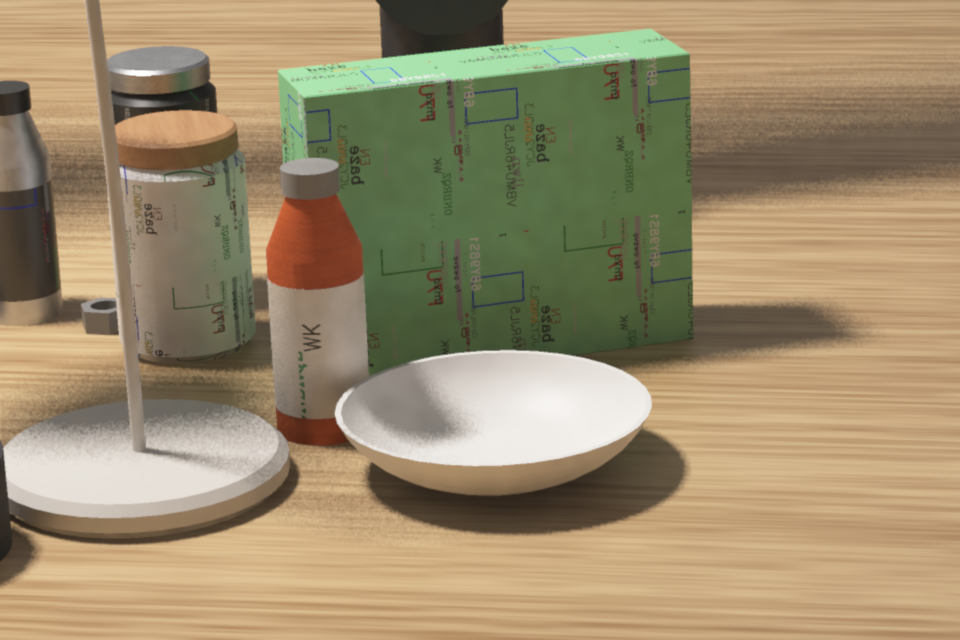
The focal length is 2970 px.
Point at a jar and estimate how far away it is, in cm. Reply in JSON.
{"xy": [186, 235], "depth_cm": 163.1}
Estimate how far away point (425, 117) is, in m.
1.581
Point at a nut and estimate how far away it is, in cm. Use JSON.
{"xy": [100, 316], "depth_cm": 170.8}
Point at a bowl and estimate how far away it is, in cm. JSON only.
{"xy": [493, 419], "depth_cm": 154.7}
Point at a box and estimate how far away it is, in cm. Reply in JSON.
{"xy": [511, 192], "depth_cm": 160.9}
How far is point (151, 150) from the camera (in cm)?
161.9
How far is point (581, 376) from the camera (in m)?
1.547
